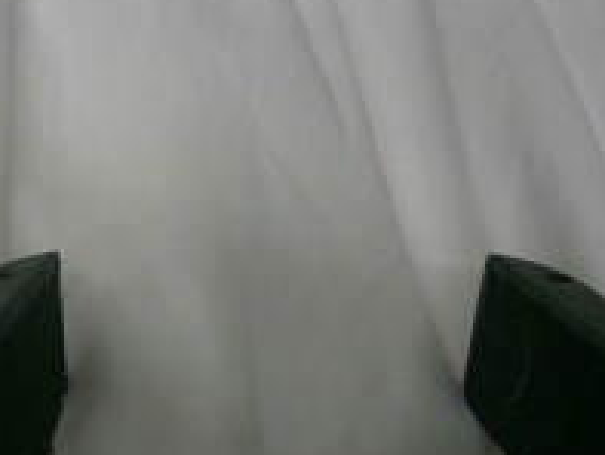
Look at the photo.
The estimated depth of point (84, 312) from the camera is 5 inches.
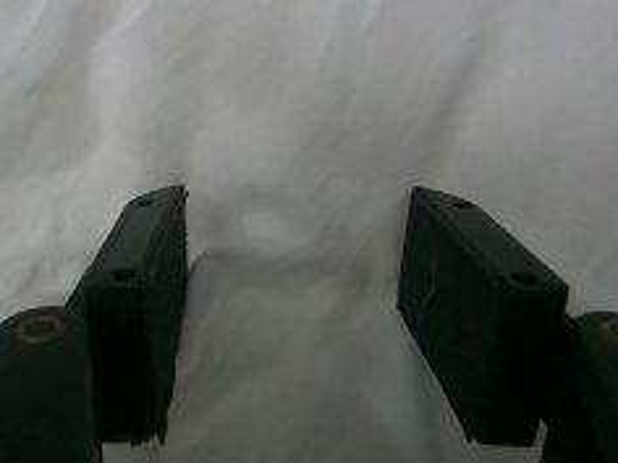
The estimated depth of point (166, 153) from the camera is 5 inches.
